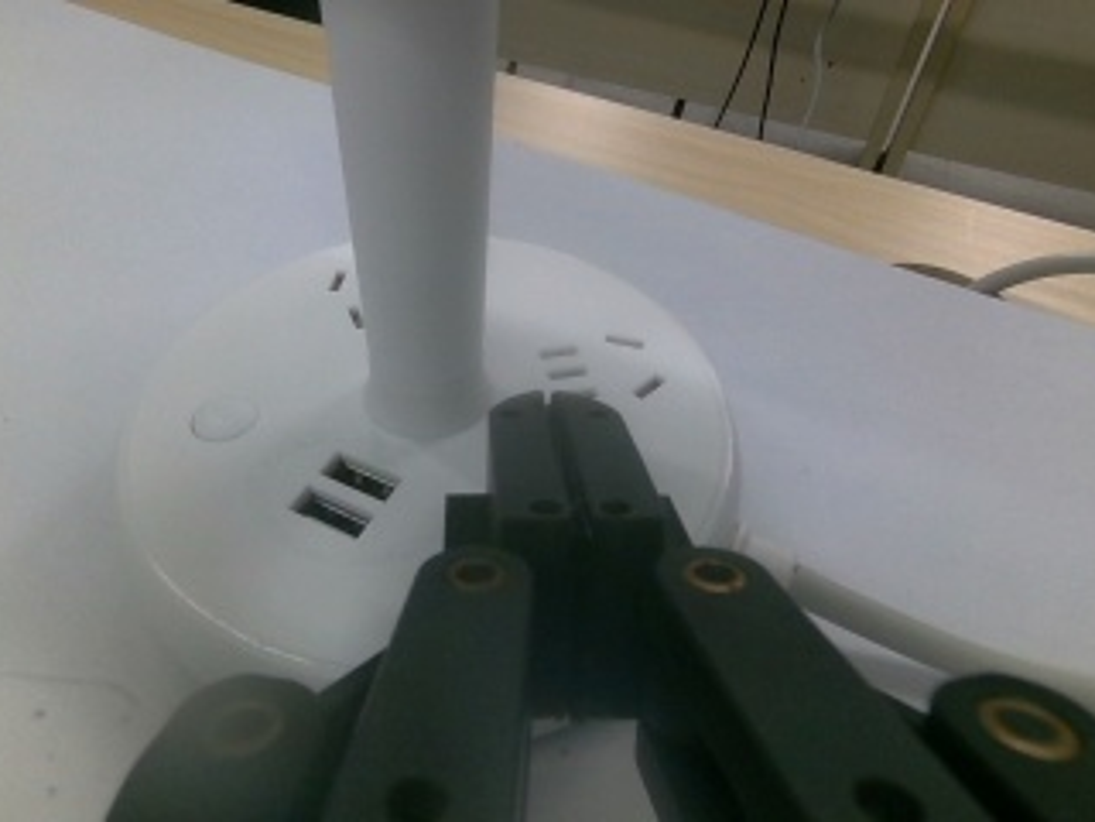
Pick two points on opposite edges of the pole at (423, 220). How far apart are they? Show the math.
True size ≈ 2.0 cm
Edges: (350, 220), (487, 220)
Size in the image = 487 - 350 = 137 px
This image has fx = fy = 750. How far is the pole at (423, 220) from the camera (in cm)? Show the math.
Distance = focal length · true size / size in the image = 750 · 2.0 / 137 = 10.9 cm
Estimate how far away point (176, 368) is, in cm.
14.6
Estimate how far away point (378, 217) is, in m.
0.105
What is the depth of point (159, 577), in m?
0.114
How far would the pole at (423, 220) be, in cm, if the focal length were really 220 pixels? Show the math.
Distance = focal length · true size / size in the image = 220 · 2.0 / 137 = 3.2 cm
